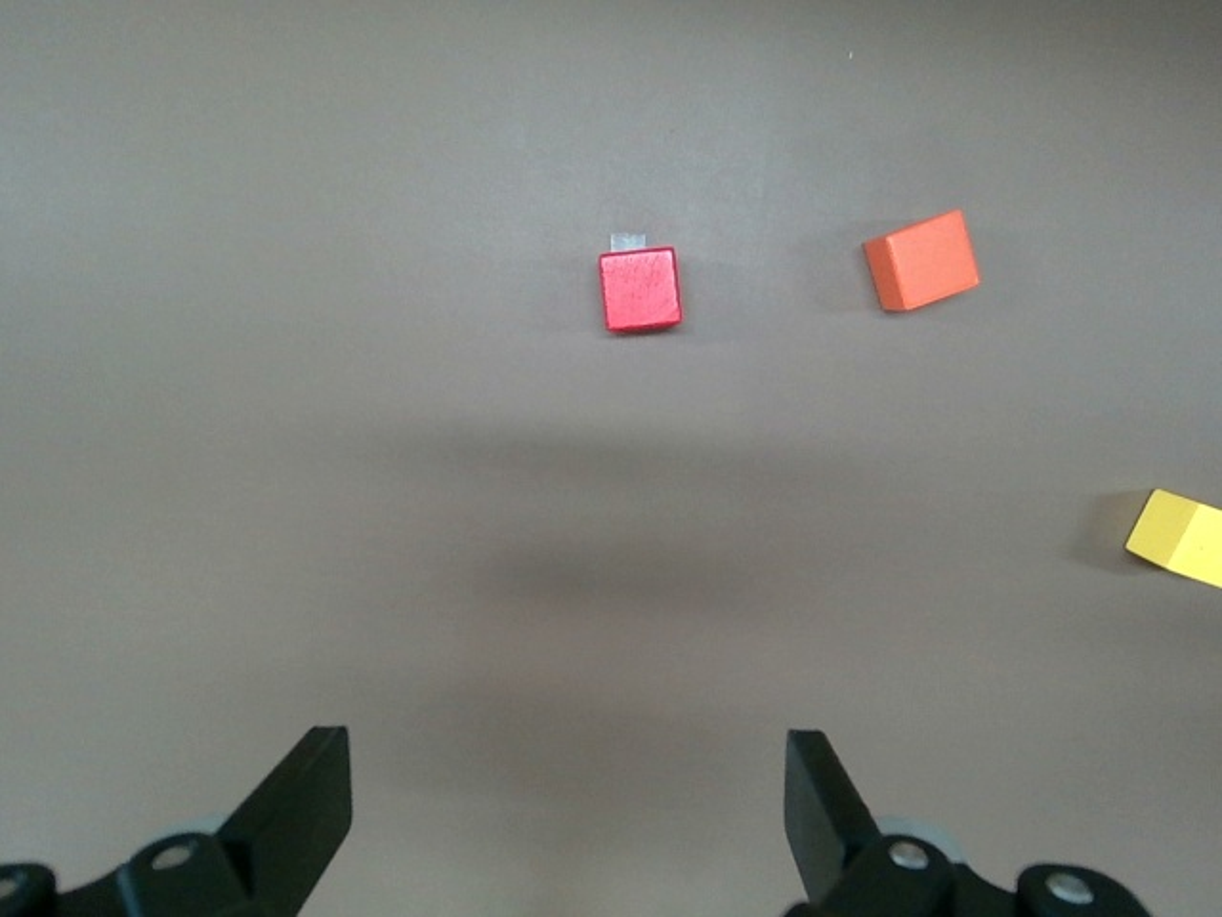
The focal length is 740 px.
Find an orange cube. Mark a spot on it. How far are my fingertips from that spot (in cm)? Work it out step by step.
Where the fingertips would meet: pixel (570, 746), depth ≈ 16.4 cm
Orange cube: pixel (919, 262), depth ≈ 46.7 cm
Ahead = object depth - fingertip depth = 46.7 - 16.4 = 30.3 cm
Right of the fingertips ≈ 20.2 cm
Down from the fingertips ≈ -19.2 cm
Distance = √(ahead² + right² + down²) = √(30.3² + 20.2² + (-19.2)²) = 41.2 cm
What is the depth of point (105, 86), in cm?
50.4
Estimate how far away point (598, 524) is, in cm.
55.9
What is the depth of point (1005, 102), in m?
0.491
